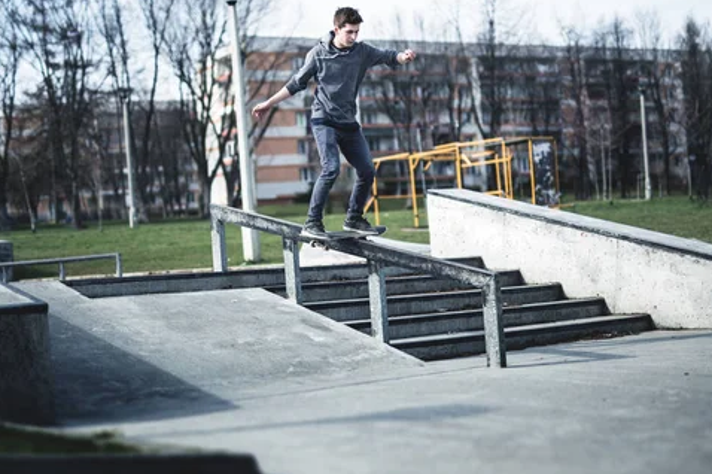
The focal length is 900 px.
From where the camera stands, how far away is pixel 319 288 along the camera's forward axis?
9584 millimetres

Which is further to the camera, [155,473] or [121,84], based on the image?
[121,84]

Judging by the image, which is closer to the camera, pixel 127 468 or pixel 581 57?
pixel 127 468

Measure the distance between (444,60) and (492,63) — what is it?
576 centimetres

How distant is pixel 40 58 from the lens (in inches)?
1789

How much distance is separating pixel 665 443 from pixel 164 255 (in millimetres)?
14893

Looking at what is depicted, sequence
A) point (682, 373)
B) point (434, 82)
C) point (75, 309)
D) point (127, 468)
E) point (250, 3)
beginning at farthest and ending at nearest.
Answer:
point (434, 82) → point (250, 3) → point (75, 309) → point (682, 373) → point (127, 468)

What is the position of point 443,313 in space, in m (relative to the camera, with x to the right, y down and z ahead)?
(0.88, 0.78, 9.16)

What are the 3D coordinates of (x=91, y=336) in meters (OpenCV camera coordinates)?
(-2.06, 0.77, 6.96)

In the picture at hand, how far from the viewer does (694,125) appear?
211ft

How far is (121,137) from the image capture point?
68709 millimetres

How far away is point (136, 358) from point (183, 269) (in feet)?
28.8

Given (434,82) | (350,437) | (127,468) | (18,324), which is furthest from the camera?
(434,82)

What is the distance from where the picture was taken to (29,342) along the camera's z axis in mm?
5306

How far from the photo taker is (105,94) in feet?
154

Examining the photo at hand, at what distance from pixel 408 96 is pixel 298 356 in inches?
2160

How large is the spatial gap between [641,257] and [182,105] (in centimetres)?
4120

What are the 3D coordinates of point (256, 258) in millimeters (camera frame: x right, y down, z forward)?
(-1813, 395, 16395)

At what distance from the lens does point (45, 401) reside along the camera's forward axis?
17.2 feet

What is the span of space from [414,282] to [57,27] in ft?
131

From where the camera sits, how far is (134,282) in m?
8.94

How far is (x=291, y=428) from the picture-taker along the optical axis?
473cm

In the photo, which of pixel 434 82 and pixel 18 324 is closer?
pixel 18 324
